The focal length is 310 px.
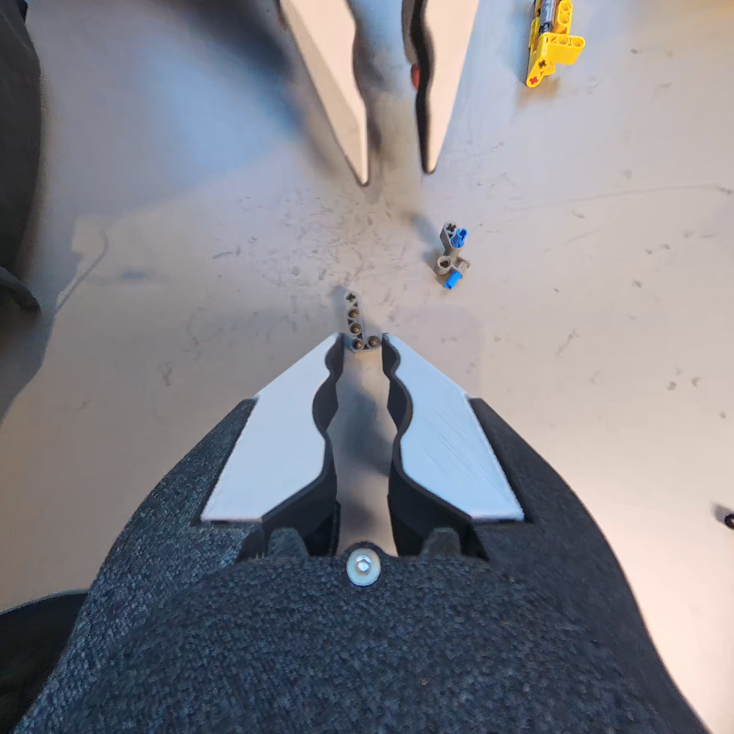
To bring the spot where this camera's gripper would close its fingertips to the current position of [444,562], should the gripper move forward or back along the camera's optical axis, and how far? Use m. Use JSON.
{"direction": "back", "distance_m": 0.101}

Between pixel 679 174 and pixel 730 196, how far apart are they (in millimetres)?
29

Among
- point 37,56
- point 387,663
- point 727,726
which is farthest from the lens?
point 37,56

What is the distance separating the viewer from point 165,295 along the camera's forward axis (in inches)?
6.41

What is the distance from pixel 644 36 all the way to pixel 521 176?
0.12 m

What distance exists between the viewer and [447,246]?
155 millimetres

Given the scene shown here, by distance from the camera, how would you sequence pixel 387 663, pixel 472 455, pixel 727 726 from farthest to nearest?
pixel 727 726
pixel 472 455
pixel 387 663

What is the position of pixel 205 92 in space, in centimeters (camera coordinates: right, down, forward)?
(-9.4, -16.0, 18.0)

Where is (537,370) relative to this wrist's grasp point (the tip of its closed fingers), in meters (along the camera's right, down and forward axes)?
(0.087, 0.016, 0.004)

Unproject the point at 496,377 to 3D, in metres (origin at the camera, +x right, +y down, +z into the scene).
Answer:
(0.065, 0.005, 0.156)

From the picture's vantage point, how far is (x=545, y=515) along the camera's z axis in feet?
0.21

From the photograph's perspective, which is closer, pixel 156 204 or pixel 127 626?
pixel 127 626

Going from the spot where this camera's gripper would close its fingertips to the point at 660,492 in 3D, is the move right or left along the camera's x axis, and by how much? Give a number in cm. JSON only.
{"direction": "right", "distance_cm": 14.1}

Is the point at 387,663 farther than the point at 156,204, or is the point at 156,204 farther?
the point at 156,204

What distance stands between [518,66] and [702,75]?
107 mm

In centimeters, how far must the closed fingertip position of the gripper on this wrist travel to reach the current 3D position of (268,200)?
9.7

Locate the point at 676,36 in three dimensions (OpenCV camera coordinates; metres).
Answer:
(0.184, -0.197, 0.183)

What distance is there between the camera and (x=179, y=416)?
0.15 m

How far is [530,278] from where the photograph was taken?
0.16m

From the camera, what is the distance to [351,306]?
0.515 feet

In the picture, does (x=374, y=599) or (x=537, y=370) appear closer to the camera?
(x=374, y=599)

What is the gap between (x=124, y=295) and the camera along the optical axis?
0.16 metres

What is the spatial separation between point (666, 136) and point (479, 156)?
107 millimetres

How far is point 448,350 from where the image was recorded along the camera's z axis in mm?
158

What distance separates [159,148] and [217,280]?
8.7 centimetres

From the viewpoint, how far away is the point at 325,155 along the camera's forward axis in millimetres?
174

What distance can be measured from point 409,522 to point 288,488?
3.1cm
